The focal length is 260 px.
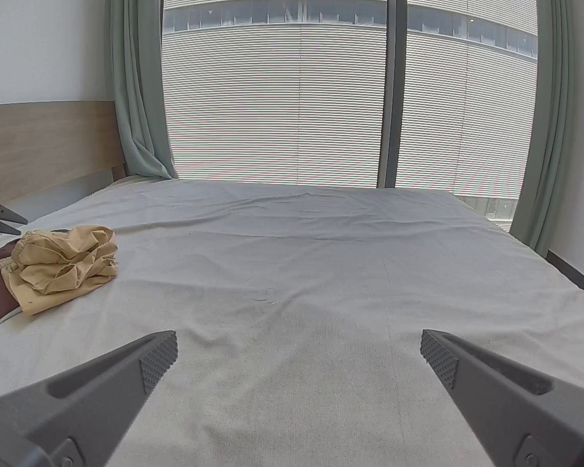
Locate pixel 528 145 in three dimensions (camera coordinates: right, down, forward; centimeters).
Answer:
(147.7, -50.2, 123.7)

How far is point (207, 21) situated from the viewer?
47.23 inches

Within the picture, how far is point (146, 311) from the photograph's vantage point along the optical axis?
0.500 meters

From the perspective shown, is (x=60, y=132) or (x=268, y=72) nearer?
(x=60, y=132)

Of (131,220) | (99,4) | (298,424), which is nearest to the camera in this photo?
(298,424)

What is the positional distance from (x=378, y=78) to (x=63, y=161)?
1.736 metres

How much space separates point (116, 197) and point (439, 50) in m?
1.845

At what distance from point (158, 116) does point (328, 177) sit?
1.065 meters

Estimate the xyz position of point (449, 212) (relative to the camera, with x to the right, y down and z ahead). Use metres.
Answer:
(0.693, -0.078, 1.056)

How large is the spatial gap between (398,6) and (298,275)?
1436mm

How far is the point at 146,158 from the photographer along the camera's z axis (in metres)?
1.379

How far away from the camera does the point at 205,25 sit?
1210mm

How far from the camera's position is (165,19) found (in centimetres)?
118.8

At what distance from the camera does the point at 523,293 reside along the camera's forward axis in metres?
0.515

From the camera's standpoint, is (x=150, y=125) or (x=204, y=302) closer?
(x=204, y=302)

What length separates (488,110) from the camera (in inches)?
47.25

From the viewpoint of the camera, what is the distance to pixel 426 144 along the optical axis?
1.331m

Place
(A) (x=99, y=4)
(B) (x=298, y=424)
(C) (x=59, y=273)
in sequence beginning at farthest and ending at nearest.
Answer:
1. (A) (x=99, y=4)
2. (C) (x=59, y=273)
3. (B) (x=298, y=424)

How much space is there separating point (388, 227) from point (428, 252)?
19.8 cm

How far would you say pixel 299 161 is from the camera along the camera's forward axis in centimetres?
151.4

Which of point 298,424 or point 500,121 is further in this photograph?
point 500,121

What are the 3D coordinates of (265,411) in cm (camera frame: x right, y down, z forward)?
(-3.7, 24.4, 33.1)

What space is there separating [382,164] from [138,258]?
1.301 metres
